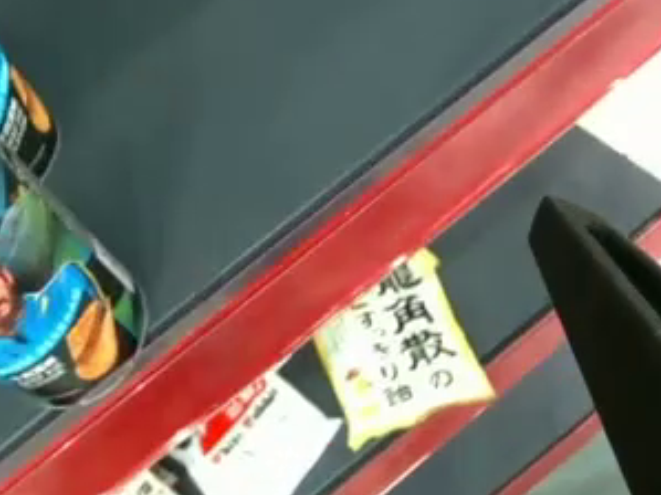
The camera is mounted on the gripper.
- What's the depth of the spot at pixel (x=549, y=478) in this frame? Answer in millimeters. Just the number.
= 1117
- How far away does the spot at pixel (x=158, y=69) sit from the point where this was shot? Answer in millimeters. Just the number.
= 353
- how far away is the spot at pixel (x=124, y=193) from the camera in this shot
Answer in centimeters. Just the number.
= 32.2
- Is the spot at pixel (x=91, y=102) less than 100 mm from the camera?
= nope
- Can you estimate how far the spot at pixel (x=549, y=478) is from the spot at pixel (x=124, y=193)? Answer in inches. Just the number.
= 37.9
